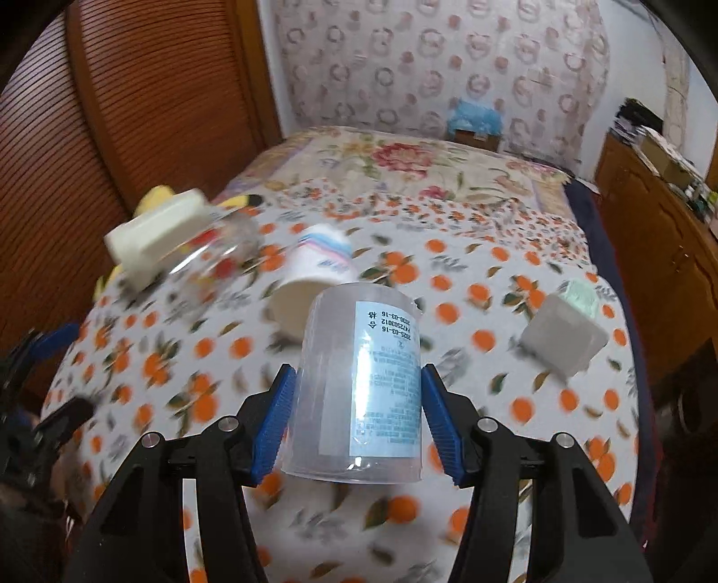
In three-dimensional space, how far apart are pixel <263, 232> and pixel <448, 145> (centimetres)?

113.5 cm

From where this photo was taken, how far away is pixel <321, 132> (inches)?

46.4 in

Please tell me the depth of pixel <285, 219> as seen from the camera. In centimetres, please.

33.7 cm

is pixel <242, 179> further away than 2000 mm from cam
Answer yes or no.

no

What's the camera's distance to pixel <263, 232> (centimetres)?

32.6 cm

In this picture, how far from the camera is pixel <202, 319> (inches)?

9.8 in

